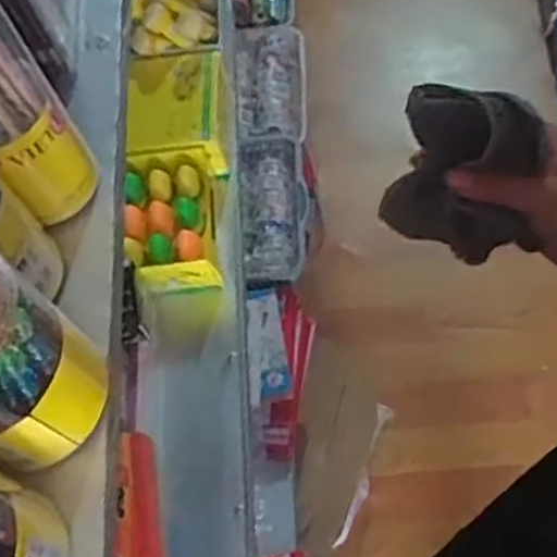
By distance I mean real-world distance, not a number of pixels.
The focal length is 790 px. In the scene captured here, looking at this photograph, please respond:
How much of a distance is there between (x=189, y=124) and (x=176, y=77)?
0.08m

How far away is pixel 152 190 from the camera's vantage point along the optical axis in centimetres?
88.1

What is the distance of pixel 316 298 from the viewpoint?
151.9 centimetres

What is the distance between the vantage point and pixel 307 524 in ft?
3.82

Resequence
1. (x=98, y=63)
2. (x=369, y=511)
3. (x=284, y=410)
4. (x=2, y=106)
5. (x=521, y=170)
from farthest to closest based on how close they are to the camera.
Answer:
(x=369, y=511), (x=284, y=410), (x=98, y=63), (x=521, y=170), (x=2, y=106)

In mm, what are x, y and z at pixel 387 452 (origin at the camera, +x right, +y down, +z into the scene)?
(191, 304, 1340)

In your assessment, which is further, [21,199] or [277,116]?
[277,116]

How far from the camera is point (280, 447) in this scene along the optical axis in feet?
3.64

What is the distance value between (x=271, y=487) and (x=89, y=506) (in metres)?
0.77

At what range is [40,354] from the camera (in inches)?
13.77

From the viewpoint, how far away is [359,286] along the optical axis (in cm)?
154.9

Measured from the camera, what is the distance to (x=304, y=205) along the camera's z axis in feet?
4.13

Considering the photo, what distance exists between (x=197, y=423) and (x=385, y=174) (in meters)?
1.22

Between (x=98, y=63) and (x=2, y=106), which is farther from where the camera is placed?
(x=98, y=63)

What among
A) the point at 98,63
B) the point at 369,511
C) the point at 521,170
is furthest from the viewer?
the point at 369,511

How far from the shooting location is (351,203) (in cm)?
182.1

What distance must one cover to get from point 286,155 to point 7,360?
1.01m

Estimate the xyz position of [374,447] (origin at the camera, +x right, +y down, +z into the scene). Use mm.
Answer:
(168, 296, 1340)

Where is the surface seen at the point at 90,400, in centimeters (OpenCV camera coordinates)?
(-9.3, 6.2, 39.6)

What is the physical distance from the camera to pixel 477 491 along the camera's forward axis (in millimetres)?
1329

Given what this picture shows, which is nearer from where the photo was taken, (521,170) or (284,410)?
(521,170)

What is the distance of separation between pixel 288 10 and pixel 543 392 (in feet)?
2.68

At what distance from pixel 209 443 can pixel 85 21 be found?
40.3cm
